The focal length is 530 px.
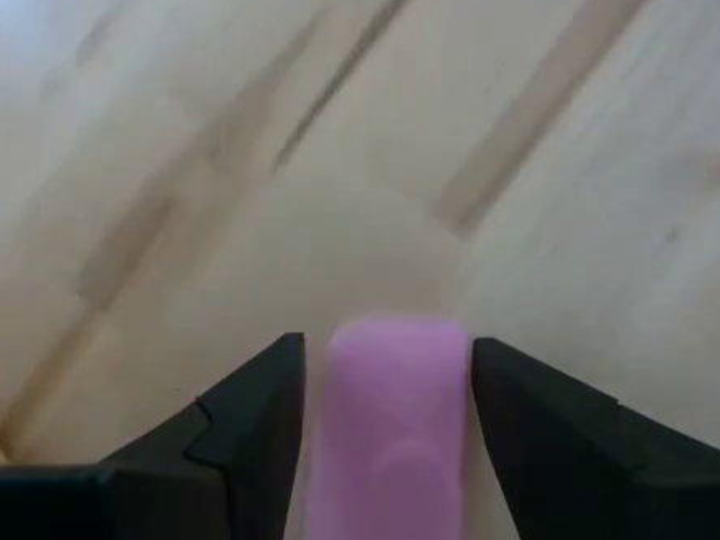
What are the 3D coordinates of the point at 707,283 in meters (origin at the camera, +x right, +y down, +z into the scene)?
(0.076, 0.003, 0.117)

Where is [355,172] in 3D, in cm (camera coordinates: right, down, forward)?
(-0.1, -2.2, 12.0)

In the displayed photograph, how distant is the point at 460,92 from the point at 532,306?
0.167 feet

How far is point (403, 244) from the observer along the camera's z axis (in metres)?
0.118

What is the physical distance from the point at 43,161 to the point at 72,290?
32 millimetres

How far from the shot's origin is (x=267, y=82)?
0.123 metres

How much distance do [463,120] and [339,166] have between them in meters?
0.030

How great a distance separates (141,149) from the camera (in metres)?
0.121

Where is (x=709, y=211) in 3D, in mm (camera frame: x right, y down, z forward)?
(77, -13, 119)

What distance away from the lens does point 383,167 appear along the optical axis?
0.395 feet

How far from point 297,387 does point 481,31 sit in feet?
0.296

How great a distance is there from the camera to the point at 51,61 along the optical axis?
0.122 metres

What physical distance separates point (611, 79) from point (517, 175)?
3.2cm

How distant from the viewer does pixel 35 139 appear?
121 mm

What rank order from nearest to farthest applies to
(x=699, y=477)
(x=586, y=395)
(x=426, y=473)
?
1. (x=699, y=477)
2. (x=586, y=395)
3. (x=426, y=473)

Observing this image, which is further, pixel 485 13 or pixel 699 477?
pixel 485 13

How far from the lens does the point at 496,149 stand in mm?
120

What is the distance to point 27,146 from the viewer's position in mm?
121

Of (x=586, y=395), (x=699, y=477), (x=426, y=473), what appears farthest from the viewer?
(x=426, y=473)

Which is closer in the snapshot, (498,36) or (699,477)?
(699,477)

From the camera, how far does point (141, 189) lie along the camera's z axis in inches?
4.73
